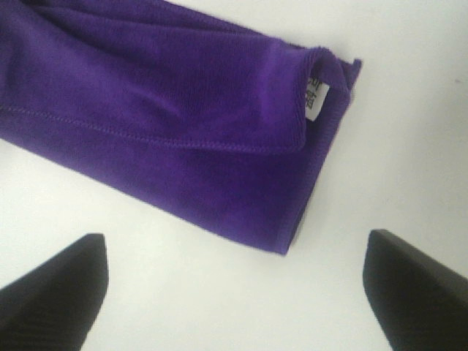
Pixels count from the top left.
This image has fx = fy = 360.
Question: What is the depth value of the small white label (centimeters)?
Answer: 21.7

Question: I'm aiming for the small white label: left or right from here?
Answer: right

